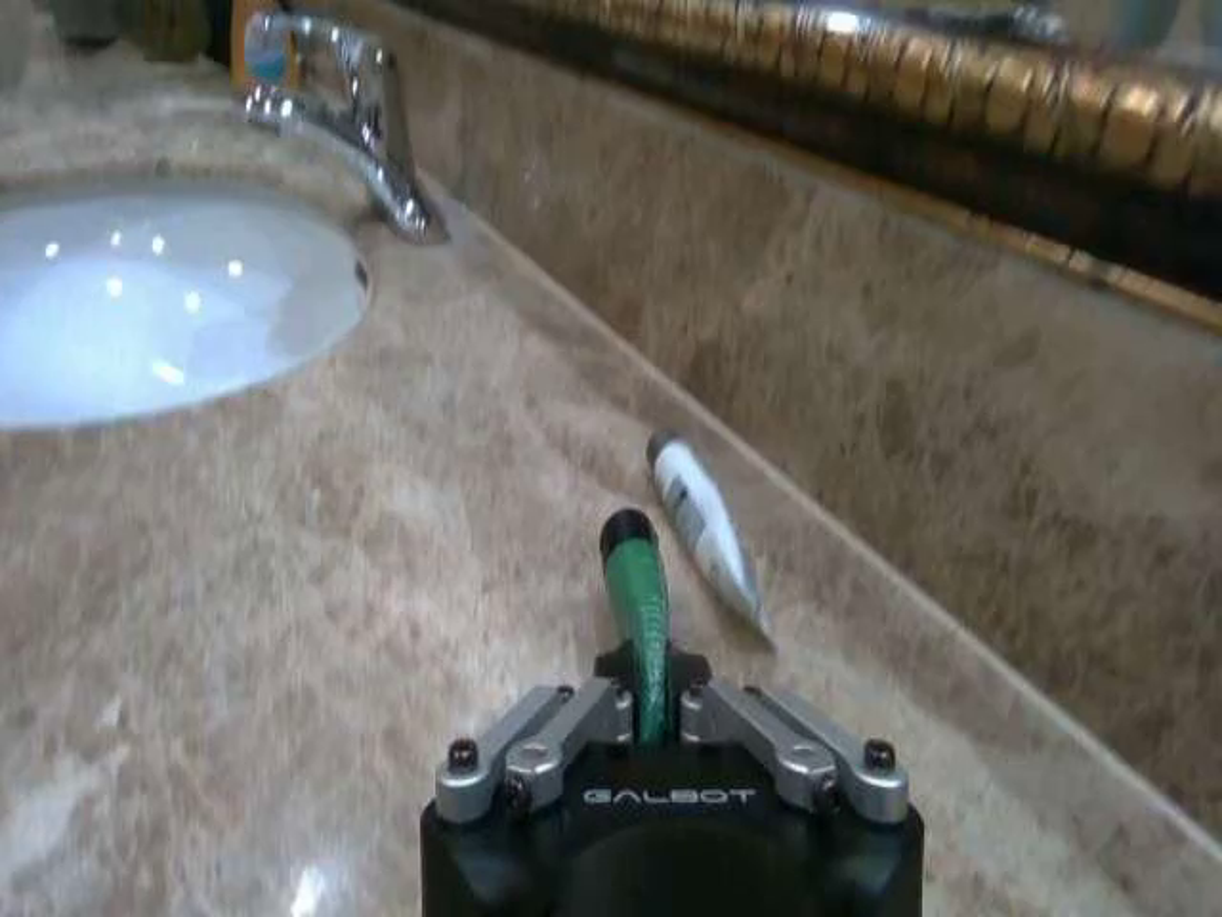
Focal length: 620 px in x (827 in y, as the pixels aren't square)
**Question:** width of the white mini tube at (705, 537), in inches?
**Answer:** About 1.0 in.

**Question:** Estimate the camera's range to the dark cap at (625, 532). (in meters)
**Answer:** Estimated at 0.253 m.

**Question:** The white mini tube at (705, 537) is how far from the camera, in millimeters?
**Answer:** I'd estimate 289 mm.

